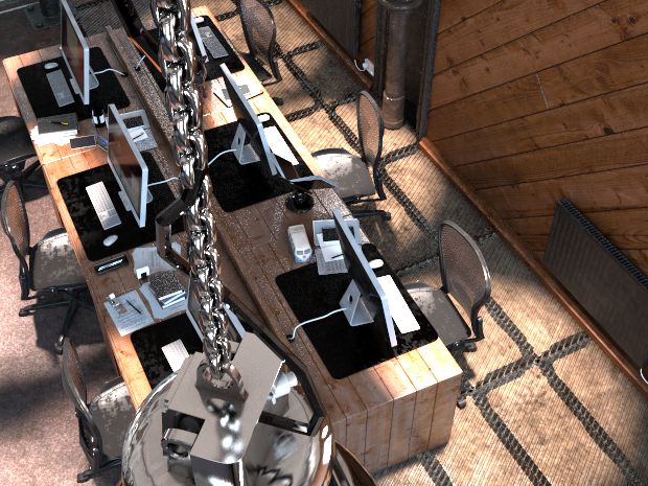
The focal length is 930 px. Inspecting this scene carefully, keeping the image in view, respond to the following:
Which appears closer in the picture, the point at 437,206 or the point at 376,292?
the point at 376,292

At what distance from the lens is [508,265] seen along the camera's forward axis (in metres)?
6.76

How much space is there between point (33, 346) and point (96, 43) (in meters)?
2.59

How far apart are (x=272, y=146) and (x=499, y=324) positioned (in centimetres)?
199

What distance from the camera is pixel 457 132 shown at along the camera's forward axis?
7102 millimetres

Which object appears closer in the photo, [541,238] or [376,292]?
[376,292]

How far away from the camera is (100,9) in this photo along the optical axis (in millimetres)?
9030

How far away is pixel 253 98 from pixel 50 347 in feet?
7.64

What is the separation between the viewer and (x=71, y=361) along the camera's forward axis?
5.05m

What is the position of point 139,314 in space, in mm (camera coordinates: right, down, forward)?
(-1105, 426, 5511)

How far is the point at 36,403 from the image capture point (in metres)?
5.94

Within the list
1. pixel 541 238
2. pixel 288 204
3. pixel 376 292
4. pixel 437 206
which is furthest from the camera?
pixel 437 206

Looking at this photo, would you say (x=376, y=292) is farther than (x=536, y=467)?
No

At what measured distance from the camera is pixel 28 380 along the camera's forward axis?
6054mm

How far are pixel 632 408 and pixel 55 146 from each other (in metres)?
4.27

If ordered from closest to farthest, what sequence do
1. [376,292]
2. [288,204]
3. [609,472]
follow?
[376,292], [609,472], [288,204]

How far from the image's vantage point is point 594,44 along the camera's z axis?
17.5 feet

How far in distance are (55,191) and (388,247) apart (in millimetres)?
2420

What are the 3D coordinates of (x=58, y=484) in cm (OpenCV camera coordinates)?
(-161, 146, 555)

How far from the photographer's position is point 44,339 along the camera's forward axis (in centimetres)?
628

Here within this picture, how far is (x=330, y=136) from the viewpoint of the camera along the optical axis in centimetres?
774

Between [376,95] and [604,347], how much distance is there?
3.05 meters

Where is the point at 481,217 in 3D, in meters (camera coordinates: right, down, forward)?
(1.19, -0.19, 7.10)
